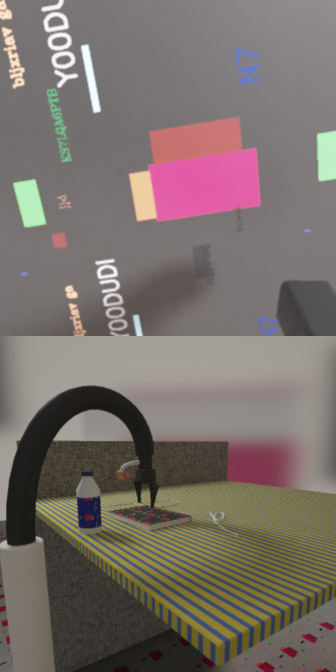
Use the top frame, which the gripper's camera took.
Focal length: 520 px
Question: Given point <266, 260> and point <85, 33>, return the one farther from the camera.
Answer: point <266, 260>

Question: The book located at <110, 138> and point <0, 96>: distance (centimetres)?
Answer: 2.6 cm

Question: Compute the norm of the vector from point <266, 260> to point <187, 220>. In centimetres, please.
Answer: 2.3 cm

Question: Estimate the true distance between point <85, 33> and point <199, 77>. In centimetres, please.
Answer: 2.6 cm

Question: depth from camera for the book located at <110, 138>
In centimetres, please.
Answer: 11.7 cm

Question: Can you tell if point <199, 77> is more than 30 cm away from the camera? (Y/N)
Answer: N

Question: Please report the distance between the lens and point <176, 173>. In centimetres, please.
Answer: 12.2 cm

Question: Can you tell how far point <0, 96> is from the camera (centimetres)?
Answer: 11.1 cm

